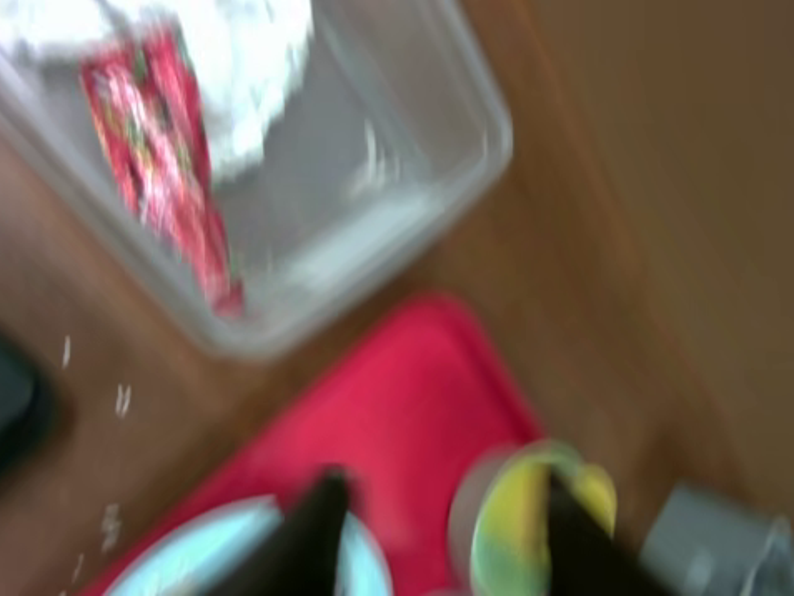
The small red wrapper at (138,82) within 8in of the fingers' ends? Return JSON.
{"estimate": false}
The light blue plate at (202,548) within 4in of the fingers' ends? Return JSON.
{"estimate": false}
